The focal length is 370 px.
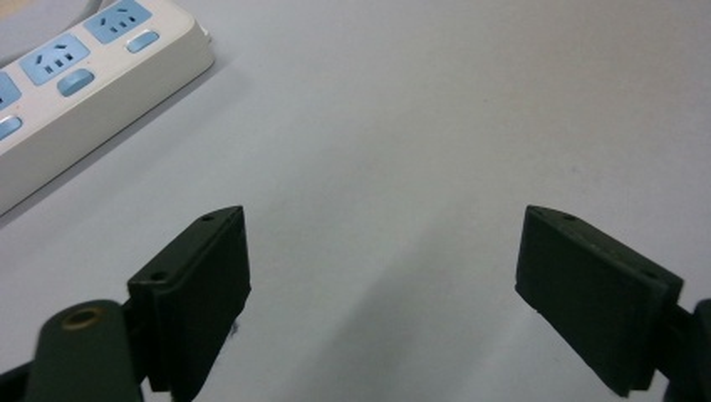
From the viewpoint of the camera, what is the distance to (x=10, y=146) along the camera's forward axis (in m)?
0.18

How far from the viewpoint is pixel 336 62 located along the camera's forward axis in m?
0.22

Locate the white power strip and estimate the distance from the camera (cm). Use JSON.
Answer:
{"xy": [74, 92], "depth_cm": 19.3}

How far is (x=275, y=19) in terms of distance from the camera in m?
0.25

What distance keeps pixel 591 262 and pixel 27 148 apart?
24.5cm

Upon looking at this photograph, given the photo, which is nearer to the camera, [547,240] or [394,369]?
[547,240]

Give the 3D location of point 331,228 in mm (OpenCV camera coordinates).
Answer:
(-11, 13, 169)

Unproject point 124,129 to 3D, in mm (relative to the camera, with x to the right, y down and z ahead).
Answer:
(-138, -43, 217)

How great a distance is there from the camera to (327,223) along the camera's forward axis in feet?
0.56

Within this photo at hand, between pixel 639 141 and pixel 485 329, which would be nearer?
pixel 485 329

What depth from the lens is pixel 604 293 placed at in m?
0.07

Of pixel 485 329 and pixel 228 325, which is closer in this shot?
pixel 228 325

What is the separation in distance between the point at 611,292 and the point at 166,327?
84 mm

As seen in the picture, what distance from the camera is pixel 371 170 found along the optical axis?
0.18m

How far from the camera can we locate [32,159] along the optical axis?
0.19m

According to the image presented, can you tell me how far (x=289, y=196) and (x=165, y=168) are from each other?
0.08 metres

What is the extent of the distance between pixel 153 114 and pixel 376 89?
0.14 m

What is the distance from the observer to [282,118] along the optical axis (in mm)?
207
